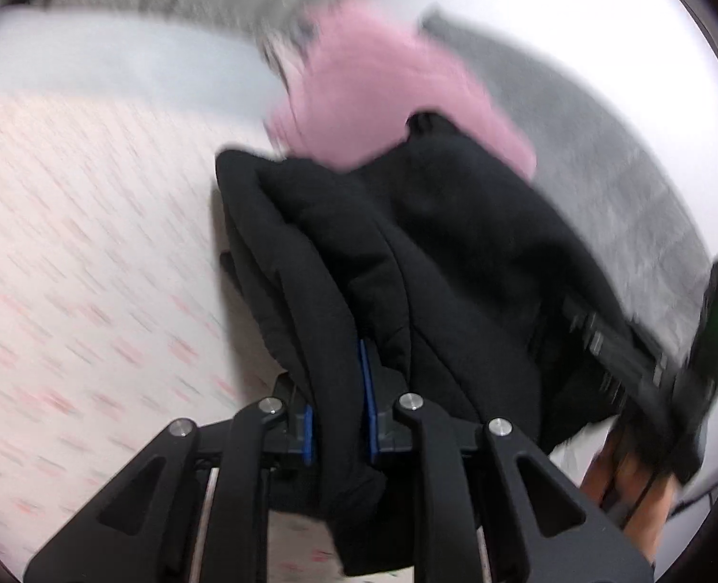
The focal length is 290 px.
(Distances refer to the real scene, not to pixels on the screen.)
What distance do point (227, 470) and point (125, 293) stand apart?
0.185 m

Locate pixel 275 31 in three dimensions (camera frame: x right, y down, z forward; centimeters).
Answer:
(-29.5, -98.1, 74.6)

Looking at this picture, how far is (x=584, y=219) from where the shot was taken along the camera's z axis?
630 millimetres

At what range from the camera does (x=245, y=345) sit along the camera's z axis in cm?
21.2

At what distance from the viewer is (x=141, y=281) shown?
0.179 metres

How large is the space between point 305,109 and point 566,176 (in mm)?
750

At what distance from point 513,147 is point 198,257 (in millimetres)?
623

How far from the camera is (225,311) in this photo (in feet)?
0.710

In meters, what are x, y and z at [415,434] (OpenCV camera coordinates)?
(0.016, 0.039, 0.073)

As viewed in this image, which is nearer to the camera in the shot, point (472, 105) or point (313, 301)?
point (313, 301)

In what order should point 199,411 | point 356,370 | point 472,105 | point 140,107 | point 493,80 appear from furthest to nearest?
point 493,80, point 472,105, point 140,107, point 199,411, point 356,370

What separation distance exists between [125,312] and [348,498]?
0.188 metres

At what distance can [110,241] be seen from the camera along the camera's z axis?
0.173 meters

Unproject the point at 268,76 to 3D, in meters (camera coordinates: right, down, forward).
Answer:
(-0.234, -0.571, 0.601)

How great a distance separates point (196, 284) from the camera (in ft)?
0.690

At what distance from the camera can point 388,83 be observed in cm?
36.6

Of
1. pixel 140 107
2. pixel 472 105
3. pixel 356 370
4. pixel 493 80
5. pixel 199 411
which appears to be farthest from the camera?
pixel 493 80

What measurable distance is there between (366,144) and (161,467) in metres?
0.431

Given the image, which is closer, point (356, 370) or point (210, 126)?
point (356, 370)

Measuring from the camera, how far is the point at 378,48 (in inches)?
13.49

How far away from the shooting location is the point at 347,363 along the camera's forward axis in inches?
3.77

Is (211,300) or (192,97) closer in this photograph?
(211,300)

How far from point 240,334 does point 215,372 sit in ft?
0.126
